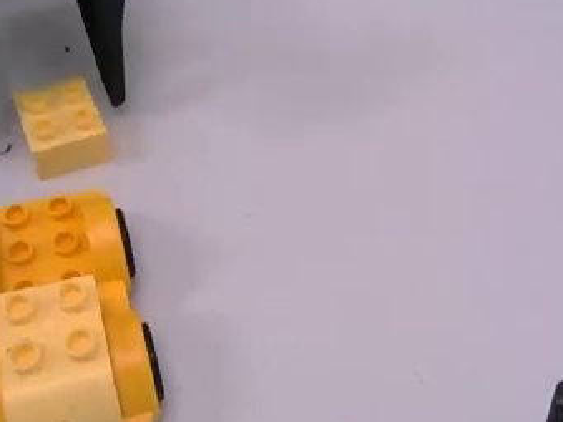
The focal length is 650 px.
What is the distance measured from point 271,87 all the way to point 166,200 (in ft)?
0.272

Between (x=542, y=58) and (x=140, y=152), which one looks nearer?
(x=140, y=152)

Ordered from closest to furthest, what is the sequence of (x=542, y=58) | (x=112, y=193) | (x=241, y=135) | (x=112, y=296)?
(x=112, y=296), (x=112, y=193), (x=241, y=135), (x=542, y=58)

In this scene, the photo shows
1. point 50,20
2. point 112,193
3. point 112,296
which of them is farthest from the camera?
point 50,20

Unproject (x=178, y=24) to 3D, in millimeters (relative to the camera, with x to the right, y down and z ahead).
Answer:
(-54, -97, 333)

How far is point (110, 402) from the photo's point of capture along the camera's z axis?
0.190 meters

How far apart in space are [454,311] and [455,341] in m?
0.012

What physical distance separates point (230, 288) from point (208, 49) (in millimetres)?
134

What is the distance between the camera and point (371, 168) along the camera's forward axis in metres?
0.293

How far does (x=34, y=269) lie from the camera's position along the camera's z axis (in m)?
0.224

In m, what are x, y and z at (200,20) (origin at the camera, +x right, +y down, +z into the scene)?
(-0.043, -0.100, 0.336)

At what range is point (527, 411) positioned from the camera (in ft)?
0.783

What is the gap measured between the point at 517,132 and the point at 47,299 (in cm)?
22.8

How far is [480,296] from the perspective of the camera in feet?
0.863

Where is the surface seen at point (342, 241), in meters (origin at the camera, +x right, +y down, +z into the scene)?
(0.024, 0.012, 0.269)

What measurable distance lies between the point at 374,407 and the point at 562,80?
0.675ft

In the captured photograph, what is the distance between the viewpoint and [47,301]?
0.647ft

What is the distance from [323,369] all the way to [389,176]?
0.313 feet

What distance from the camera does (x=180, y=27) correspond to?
33.2 cm

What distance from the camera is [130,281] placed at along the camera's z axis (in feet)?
0.812

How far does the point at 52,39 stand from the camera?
0.317m

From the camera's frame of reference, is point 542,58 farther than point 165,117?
Yes

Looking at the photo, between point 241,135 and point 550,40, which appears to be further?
point 550,40
